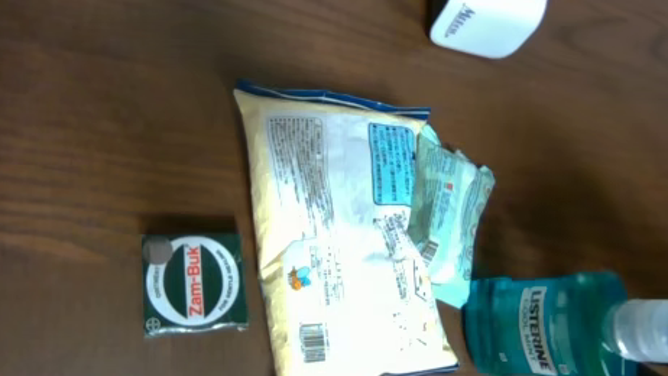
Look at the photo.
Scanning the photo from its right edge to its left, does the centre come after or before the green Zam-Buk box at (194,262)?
before
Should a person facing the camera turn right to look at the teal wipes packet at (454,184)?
no
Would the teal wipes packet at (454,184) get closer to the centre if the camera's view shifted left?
no
